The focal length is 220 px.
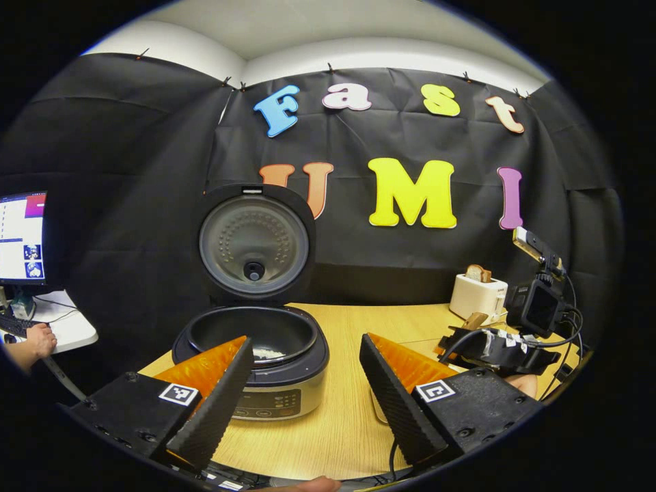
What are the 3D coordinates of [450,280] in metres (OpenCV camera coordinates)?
(0.483, 0.150, 0.744)

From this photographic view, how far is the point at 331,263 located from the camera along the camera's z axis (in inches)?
31.05

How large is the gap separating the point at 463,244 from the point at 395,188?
0.349m

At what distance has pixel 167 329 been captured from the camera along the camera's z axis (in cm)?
69.2

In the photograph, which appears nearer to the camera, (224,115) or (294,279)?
(294,279)

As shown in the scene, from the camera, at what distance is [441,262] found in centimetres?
72.9

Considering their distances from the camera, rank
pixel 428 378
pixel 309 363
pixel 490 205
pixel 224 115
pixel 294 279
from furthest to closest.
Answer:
pixel 224 115
pixel 490 205
pixel 294 279
pixel 309 363
pixel 428 378

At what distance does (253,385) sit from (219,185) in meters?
0.909

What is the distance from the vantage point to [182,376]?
0.229 ft

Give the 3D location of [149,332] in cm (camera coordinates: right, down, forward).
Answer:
(-75.1, 42.5, 62.2)

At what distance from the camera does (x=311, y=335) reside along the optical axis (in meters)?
0.278

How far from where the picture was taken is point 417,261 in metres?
0.746

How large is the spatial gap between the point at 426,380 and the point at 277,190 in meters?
0.317

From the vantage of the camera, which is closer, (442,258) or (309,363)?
(309,363)

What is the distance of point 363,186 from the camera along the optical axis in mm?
762

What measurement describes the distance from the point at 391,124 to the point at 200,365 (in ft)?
3.111

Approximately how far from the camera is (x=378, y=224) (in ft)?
2.490

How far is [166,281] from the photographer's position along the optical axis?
2.334 ft

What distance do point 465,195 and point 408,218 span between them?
25.8cm

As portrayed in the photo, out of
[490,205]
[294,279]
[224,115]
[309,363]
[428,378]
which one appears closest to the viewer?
[428,378]

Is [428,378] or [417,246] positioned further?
[417,246]

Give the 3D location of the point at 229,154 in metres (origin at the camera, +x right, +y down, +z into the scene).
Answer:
(-0.444, -0.482, 0.842)

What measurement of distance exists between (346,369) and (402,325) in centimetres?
29.5
